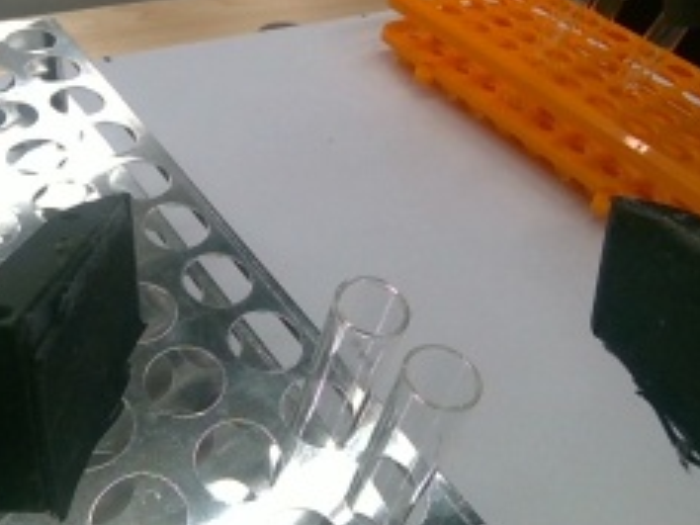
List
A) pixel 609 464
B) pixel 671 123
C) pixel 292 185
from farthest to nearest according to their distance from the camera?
pixel 671 123, pixel 292 185, pixel 609 464

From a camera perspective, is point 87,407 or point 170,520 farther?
point 170,520

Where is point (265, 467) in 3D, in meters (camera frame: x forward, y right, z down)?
(0.142, -0.019, 0.044)

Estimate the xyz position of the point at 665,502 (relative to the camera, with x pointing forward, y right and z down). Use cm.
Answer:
(24.6, 11.3, 8.6)

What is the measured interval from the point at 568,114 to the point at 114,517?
29.9 centimetres

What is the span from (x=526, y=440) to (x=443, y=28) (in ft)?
0.808

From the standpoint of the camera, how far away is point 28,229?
0.562ft

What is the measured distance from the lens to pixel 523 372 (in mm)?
274

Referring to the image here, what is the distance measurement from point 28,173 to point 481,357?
186 mm

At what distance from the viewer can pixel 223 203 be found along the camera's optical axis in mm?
305

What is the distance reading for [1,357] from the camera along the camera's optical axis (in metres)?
0.063

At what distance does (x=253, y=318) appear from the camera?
168mm

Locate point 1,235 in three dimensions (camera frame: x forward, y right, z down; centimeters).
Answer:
(16.8, -9.5, -0.7)

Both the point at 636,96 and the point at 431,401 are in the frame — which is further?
the point at 636,96

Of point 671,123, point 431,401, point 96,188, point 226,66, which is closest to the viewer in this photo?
point 431,401

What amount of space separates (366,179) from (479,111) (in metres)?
0.100

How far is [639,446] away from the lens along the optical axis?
0.260 metres

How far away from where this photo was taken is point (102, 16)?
1.450 feet

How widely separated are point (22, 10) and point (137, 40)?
5.199ft

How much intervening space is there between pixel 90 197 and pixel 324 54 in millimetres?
273

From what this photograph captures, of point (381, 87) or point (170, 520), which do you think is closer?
point (170, 520)

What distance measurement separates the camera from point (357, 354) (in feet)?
0.415

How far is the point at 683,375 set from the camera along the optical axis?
3.39 inches
